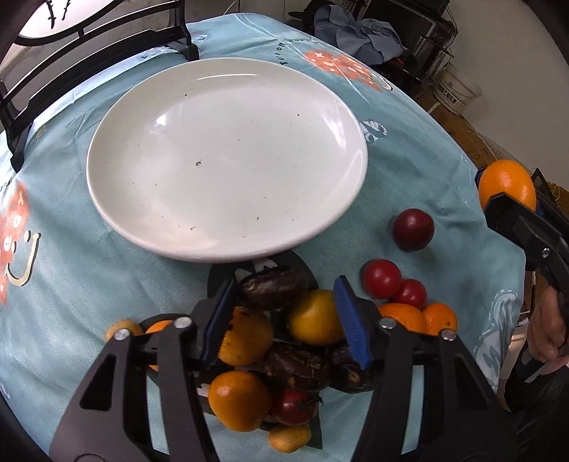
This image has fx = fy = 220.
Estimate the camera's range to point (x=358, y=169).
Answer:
~17 centimeters
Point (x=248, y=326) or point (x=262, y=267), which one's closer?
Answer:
Point (x=248, y=326)
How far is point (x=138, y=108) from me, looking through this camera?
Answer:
~17 centimeters
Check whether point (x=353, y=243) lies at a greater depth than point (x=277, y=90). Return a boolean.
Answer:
False
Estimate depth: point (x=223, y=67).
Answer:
~21 centimeters
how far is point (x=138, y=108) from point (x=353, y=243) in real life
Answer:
~25 centimeters
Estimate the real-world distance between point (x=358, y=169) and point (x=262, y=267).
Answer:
~11 centimeters
